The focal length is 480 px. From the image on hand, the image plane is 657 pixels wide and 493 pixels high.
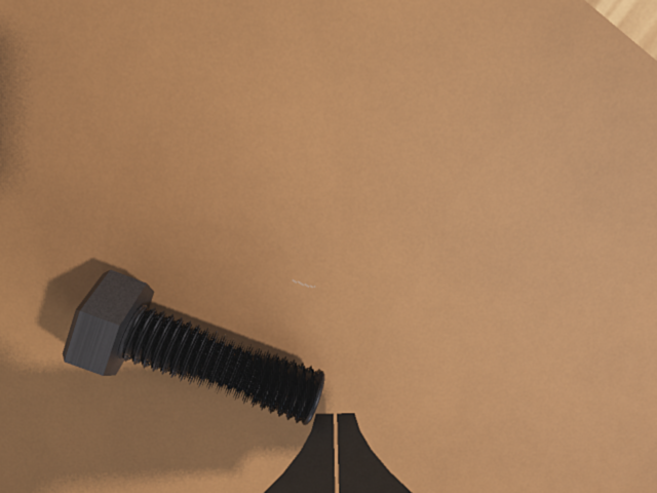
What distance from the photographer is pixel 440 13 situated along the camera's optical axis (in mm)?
92

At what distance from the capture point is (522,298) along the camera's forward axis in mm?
106

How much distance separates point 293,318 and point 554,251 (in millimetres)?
58

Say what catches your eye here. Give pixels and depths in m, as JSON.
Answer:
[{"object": "bolt", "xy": [182, 350], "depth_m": 0.094}]

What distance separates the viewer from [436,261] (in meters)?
0.104

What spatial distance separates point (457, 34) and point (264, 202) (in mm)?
50

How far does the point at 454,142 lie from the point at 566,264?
36mm

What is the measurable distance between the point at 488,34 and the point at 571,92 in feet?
0.067

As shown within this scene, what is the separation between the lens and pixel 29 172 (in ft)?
0.321

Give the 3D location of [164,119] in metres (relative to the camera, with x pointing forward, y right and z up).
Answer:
(0.096, -0.033, 0.025)

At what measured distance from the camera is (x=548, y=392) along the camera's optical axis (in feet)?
0.365

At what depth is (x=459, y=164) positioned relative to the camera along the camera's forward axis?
0.099m

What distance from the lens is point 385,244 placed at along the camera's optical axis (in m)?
0.103

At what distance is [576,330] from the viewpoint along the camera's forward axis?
0.354 feet

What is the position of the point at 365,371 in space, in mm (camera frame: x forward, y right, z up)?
(109, 9, -28)
